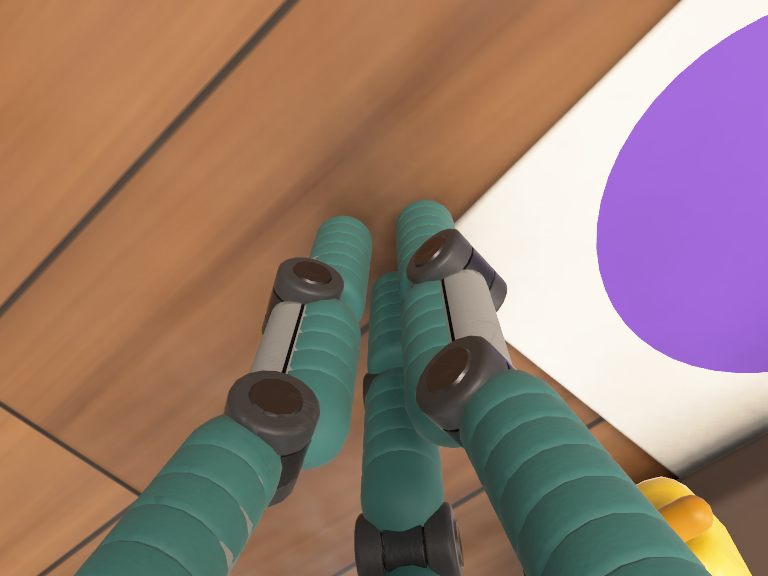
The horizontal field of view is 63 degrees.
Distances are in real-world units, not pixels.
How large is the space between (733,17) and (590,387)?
11.1 centimetres

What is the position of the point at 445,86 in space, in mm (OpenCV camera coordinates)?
(16, -51, 158)

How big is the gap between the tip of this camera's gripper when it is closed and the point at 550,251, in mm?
48

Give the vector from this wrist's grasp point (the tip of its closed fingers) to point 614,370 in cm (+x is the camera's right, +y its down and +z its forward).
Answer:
(7.2, 3.0, 3.1)

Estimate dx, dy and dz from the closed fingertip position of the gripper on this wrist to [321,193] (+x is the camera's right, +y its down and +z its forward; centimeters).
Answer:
(-1.9, -2.2, 0.6)

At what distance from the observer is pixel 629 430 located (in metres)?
0.211

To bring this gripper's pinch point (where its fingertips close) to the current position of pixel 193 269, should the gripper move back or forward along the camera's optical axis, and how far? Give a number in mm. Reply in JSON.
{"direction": "forward", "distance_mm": 19}

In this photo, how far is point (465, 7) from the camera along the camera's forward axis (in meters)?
0.149

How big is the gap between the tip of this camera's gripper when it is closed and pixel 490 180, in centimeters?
3.8

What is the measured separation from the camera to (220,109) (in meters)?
0.162

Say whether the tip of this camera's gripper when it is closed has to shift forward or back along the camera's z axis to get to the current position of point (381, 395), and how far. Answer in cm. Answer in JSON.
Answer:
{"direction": "back", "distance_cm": 3.3}

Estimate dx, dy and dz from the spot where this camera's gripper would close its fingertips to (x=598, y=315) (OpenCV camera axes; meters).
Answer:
(0.063, 0.012, 0.021)

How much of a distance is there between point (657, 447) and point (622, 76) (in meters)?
0.127

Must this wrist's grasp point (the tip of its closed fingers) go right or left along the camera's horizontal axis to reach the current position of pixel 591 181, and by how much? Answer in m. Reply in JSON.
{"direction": "right", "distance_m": 0.054}

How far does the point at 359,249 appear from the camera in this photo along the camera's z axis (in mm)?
157

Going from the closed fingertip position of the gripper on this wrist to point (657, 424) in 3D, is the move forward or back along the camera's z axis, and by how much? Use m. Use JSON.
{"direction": "forward", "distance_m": 0.042}

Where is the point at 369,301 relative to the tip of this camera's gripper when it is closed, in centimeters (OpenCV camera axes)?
(-0.6, 0.8, 2.3)

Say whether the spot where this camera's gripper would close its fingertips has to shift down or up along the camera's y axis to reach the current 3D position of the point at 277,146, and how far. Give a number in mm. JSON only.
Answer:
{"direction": "up", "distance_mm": 34}

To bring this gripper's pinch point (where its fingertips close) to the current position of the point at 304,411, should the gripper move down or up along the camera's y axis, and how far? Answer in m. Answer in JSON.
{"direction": "down", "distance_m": 0.024}
